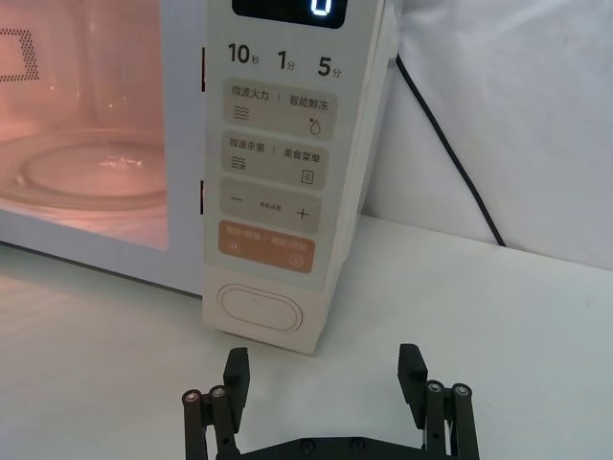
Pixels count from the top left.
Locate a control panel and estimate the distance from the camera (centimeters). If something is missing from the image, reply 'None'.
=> x=277, y=172, 20.1 centimetres
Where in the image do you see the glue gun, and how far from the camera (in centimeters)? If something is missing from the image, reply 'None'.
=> None
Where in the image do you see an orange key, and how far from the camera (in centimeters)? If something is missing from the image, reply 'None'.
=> x=267, y=251, 22.4 centimetres
